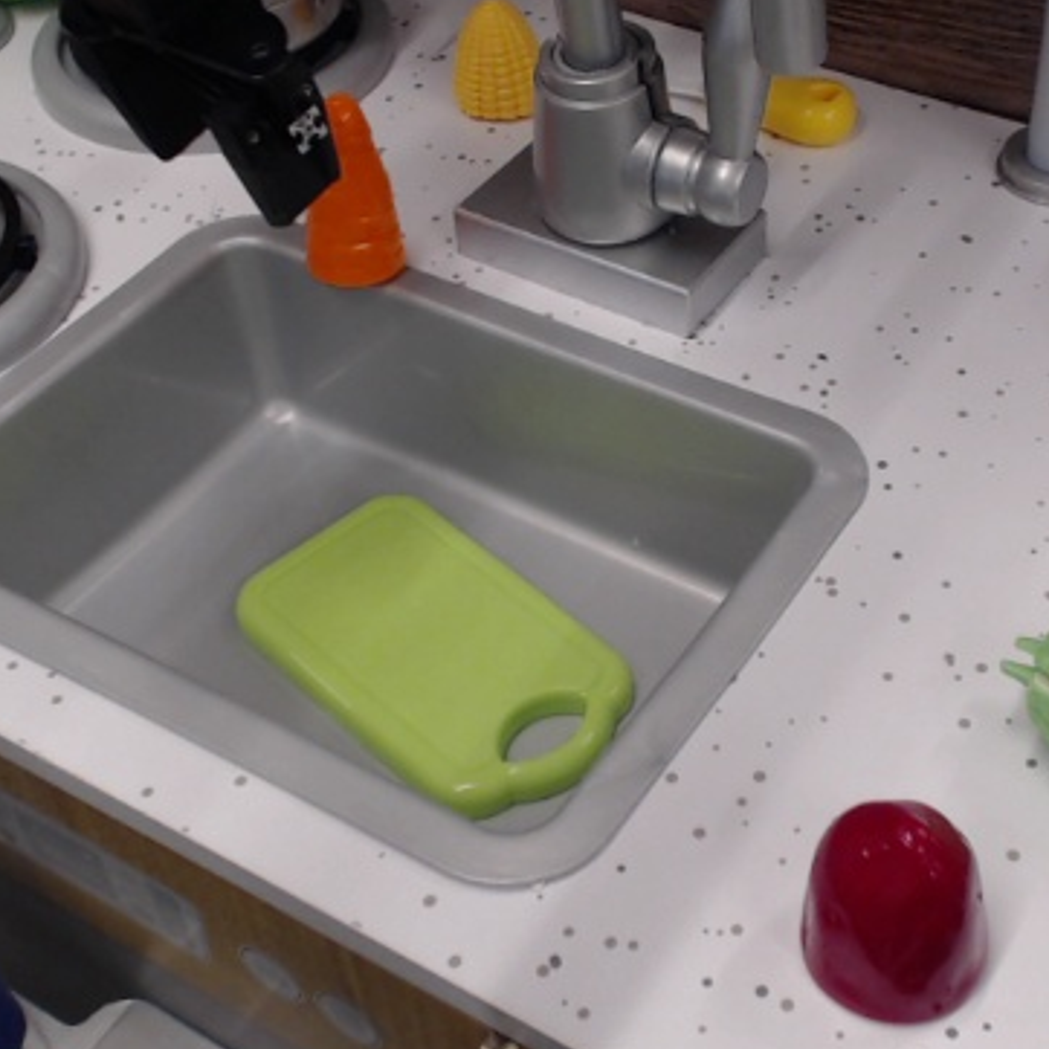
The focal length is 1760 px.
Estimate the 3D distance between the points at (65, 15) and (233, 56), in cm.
7.7
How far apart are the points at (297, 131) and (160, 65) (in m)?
0.06
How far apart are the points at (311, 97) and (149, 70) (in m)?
0.07
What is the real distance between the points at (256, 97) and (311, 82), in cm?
1.8
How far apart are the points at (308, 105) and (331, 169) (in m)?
0.04
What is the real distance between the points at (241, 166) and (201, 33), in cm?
3.9
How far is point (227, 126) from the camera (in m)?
0.47
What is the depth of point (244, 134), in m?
0.47
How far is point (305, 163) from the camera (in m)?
0.51
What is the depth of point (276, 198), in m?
0.49
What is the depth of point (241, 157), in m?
0.48
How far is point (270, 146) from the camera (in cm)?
47.8
